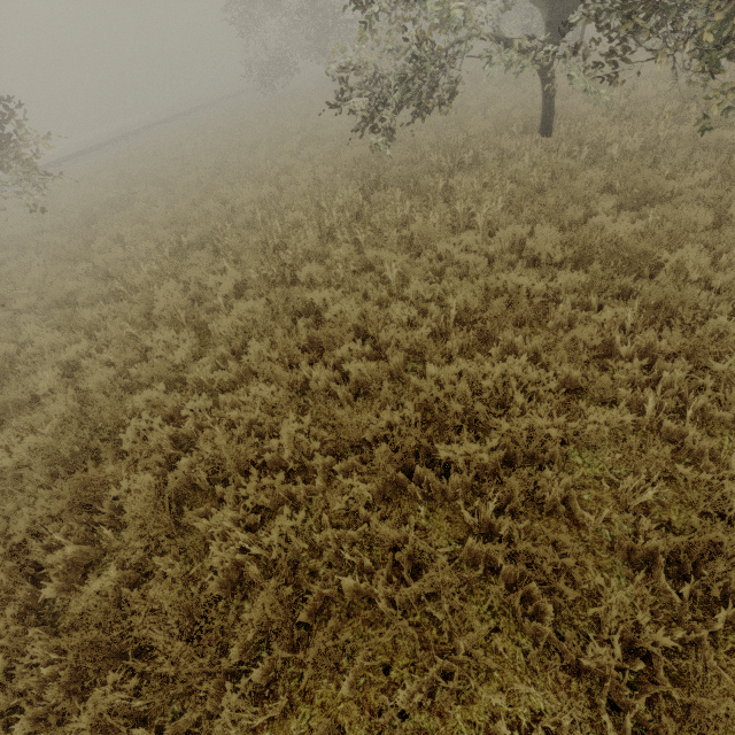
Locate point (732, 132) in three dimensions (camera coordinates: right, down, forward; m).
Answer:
(7.22, -4.65, 7.28)

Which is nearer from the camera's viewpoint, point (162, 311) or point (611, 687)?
point (611, 687)

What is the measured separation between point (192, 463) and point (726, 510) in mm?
5170

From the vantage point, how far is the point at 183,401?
4.89 m

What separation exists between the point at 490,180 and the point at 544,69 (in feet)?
12.4

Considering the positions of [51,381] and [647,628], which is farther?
[51,381]

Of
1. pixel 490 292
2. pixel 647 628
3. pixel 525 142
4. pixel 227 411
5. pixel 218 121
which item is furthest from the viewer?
pixel 218 121

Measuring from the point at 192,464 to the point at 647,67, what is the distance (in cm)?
1879

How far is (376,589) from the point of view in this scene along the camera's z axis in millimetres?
3027

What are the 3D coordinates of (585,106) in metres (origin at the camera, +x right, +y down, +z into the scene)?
(6.41, -7.70, 10.83)

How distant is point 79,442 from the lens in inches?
195

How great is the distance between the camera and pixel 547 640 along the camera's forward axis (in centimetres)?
280

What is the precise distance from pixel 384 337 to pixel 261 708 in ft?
13.1

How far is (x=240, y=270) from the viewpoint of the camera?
7.91 meters

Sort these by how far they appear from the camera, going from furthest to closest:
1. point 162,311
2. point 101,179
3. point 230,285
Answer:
point 101,179
point 230,285
point 162,311

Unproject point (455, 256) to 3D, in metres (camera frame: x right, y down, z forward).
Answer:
(1.50, -1.89, 6.27)

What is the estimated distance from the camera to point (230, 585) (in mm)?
3529

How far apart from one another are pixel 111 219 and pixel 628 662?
16.2 metres

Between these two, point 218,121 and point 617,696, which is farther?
point 218,121
